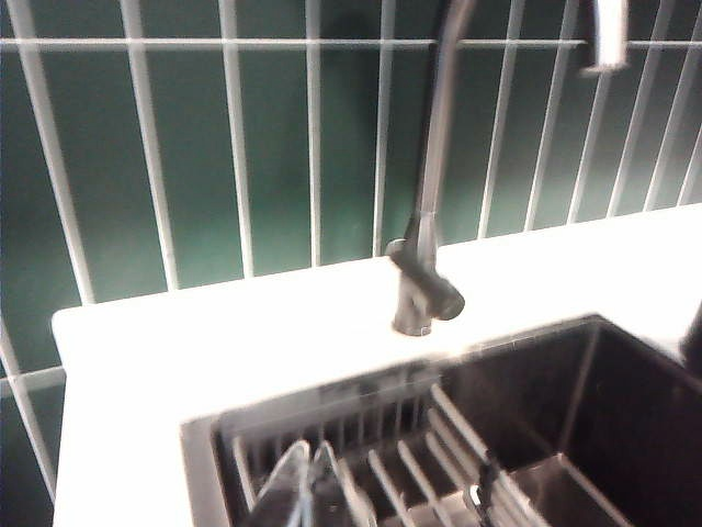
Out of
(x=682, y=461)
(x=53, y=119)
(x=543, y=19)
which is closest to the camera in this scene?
(x=53, y=119)

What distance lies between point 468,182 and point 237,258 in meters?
0.29

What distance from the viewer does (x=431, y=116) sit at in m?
0.46

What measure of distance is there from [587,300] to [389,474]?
0.35 meters

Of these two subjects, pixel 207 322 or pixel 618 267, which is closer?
pixel 207 322

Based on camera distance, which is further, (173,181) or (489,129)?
(489,129)

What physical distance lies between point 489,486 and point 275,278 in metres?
0.30

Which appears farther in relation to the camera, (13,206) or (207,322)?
(207,322)

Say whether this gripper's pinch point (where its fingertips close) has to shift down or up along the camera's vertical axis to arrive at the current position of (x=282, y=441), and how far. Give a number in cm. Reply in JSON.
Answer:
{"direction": "down", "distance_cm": 11.9}

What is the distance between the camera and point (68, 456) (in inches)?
15.61

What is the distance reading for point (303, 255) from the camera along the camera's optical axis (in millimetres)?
563

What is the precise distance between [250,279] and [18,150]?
23.8 centimetres

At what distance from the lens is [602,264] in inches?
29.24

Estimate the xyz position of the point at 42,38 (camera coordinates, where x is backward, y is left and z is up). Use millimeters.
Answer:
(-386, 247, 175)

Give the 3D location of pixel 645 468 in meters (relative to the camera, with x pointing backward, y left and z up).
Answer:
(-0.554, -0.316, -0.226)

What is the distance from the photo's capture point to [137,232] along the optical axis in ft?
1.57

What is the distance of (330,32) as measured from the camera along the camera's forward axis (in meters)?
0.47

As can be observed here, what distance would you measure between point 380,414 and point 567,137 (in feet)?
1.42

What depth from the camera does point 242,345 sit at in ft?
1.76

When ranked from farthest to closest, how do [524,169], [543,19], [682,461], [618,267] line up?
1. [618,267]
2. [524,169]
3. [543,19]
4. [682,461]

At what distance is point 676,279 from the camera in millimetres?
704

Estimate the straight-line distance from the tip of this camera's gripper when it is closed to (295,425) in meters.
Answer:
0.36

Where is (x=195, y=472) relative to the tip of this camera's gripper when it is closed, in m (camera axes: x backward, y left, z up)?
(-0.289, 0.117, -0.122)

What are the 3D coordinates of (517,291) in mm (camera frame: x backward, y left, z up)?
(-664, -209, -36)

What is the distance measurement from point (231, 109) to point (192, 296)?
19.6cm

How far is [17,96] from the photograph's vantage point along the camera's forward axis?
0.40 meters

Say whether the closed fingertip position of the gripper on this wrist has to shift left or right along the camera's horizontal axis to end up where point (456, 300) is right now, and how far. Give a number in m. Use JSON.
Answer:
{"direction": "right", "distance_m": 0.102}
